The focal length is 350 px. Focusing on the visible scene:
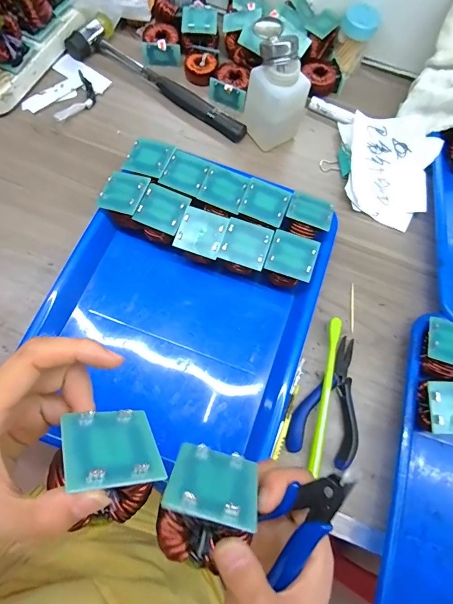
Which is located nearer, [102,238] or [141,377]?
[141,377]

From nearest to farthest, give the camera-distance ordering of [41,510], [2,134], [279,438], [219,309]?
[41,510]
[279,438]
[219,309]
[2,134]

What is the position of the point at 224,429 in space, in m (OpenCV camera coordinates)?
(-0.001, 0.121, 0.337)

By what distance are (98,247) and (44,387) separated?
0.767ft

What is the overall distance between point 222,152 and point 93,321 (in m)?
0.264

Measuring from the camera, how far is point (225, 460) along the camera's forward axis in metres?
0.198

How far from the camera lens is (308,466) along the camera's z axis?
32.7 cm

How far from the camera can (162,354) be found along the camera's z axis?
36.3cm

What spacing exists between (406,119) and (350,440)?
0.401m

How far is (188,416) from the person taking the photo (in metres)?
0.338

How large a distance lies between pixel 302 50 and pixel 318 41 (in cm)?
4.0

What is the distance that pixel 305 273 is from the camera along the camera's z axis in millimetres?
352

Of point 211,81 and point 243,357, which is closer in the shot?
point 243,357

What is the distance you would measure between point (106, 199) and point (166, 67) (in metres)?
0.261

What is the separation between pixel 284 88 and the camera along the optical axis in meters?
0.395

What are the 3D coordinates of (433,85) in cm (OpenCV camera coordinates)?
(25.9, -27.1, 44.3)

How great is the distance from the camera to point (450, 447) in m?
0.348

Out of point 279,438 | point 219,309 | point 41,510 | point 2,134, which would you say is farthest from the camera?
point 2,134

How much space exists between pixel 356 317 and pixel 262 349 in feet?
0.371

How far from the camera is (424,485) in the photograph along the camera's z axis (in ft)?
1.105

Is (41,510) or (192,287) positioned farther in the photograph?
(192,287)

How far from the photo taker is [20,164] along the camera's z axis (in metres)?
0.425

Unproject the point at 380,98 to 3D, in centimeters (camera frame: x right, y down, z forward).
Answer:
(23.0, -30.5, 53.1)
